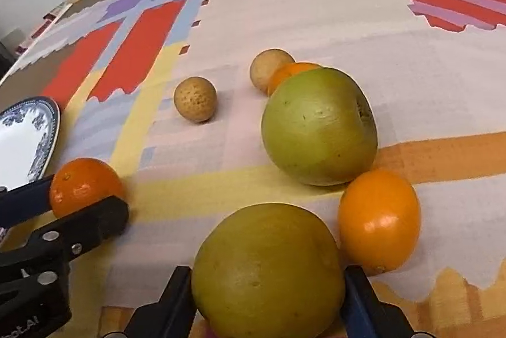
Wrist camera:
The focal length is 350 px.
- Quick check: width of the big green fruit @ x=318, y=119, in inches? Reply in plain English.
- Best guess: 1.8 in.
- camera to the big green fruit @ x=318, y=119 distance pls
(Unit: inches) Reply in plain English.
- Close to 4.9 in.
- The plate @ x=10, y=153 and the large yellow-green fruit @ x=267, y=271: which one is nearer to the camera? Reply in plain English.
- Closer: the large yellow-green fruit
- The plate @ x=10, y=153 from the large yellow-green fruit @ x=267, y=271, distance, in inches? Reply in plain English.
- Straight line: 11.4 in.
